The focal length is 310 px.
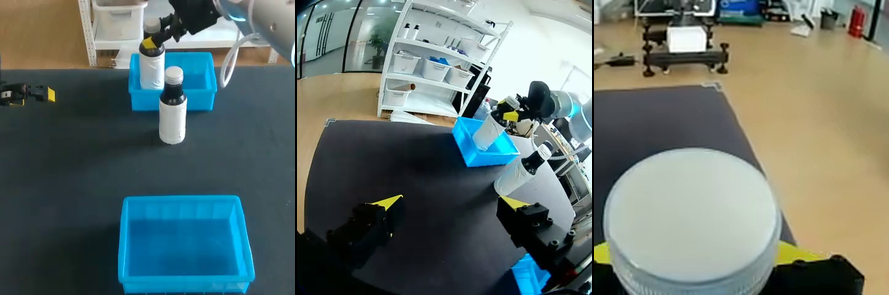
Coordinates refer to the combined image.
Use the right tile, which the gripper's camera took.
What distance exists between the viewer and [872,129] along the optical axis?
6.807ft

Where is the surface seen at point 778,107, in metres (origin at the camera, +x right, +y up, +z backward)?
(0.263, 0.280, -2.154)

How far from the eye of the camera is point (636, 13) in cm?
312.0

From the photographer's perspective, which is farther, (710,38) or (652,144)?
(710,38)

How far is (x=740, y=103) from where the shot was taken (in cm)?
214.1

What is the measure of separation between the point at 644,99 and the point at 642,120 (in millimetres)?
73

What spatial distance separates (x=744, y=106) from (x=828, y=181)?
0.827 metres

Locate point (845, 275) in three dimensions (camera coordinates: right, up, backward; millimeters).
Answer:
(31, -38, -82)

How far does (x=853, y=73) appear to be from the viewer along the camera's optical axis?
2.820 meters

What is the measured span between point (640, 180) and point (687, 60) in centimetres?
233.5

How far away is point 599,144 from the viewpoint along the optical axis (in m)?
0.427

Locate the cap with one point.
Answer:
[691,229]

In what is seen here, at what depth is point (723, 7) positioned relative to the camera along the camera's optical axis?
3560 millimetres

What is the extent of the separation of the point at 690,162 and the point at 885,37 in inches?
168.06

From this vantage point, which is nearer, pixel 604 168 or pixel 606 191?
pixel 606 191

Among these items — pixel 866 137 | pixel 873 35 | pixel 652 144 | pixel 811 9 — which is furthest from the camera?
pixel 811 9

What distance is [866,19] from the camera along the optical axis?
379.9 cm

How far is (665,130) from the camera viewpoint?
1.561 feet
